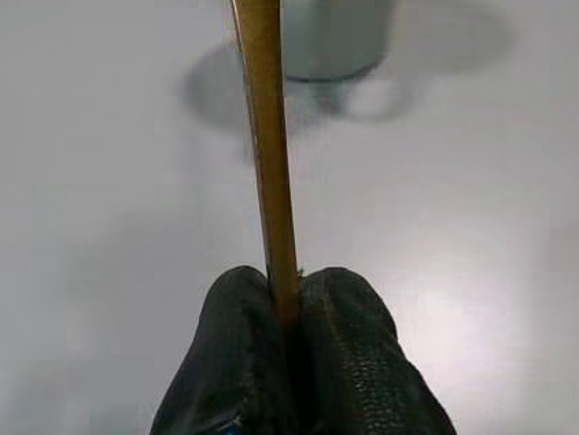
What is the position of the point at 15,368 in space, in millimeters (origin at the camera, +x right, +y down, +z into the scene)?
(-96, 53, 188)

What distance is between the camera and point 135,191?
241 mm

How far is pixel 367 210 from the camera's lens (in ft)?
0.76

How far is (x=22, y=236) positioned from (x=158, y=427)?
0.617 ft

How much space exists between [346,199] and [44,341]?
5.08 inches

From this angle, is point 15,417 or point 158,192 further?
point 158,192

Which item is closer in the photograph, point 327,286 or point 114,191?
point 327,286

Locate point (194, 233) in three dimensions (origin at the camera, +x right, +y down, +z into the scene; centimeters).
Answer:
(-3.9, 0.7, 22.5)

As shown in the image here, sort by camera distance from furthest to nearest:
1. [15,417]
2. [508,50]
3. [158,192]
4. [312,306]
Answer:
[508,50], [158,192], [15,417], [312,306]

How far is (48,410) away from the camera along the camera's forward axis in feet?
0.58

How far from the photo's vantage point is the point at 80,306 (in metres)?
0.20

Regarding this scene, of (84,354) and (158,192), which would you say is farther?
(158,192)

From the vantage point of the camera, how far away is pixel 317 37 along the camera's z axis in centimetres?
25.2

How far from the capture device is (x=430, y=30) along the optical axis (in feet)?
1.03

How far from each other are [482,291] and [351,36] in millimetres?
128

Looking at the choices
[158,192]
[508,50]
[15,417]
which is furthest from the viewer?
[508,50]

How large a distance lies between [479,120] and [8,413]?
0.747 feet

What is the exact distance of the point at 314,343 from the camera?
76 mm

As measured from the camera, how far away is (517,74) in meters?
0.29

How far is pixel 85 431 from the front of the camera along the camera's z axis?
0.17 meters

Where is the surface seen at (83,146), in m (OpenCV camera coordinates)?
(-0.098, -0.033, 0.261)

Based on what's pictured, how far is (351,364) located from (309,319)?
1.3 centimetres

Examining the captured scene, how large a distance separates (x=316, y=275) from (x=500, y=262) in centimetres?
14.4
